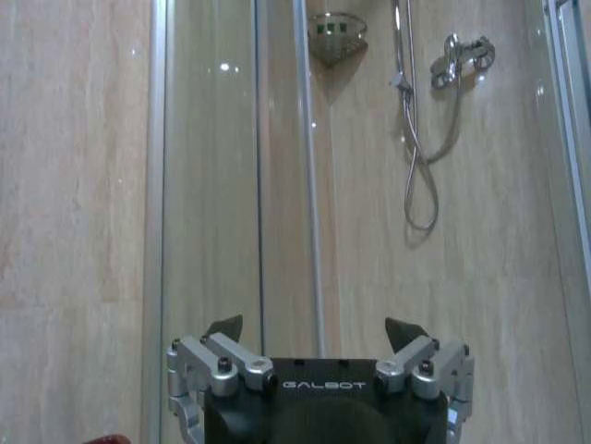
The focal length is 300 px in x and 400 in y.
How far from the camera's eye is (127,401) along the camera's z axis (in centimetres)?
65.1

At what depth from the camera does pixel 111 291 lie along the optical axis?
0.66 meters

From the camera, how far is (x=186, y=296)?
759 mm

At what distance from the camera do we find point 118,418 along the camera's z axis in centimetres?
63.5

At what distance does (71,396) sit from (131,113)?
1.591 ft

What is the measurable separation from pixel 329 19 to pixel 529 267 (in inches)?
40.51

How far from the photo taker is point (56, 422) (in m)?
0.56

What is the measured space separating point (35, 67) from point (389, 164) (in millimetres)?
1092

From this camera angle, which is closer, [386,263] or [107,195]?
[107,195]

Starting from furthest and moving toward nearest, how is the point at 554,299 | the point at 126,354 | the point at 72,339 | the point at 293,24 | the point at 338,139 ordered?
1. the point at 338,139
2. the point at 554,299
3. the point at 126,354
4. the point at 72,339
5. the point at 293,24

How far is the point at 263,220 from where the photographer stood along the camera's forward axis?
1.687 feet

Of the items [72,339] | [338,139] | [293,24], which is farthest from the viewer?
[338,139]

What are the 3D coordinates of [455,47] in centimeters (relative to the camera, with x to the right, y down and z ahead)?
(54.5, -45.9, 103.8)

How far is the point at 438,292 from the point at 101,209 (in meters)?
1.03

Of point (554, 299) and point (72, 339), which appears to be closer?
point (72, 339)

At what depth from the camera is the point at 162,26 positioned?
0.81 m

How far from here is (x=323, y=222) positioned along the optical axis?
1.26m

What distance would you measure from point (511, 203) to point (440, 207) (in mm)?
210

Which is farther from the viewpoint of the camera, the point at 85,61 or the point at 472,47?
the point at 472,47

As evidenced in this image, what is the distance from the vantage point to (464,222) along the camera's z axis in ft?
3.40

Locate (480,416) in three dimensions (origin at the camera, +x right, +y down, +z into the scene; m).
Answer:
(0.565, 0.446, 0.926)

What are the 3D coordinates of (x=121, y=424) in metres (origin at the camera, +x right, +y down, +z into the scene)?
(-0.376, 0.318, 0.638)

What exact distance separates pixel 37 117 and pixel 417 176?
1.12 metres
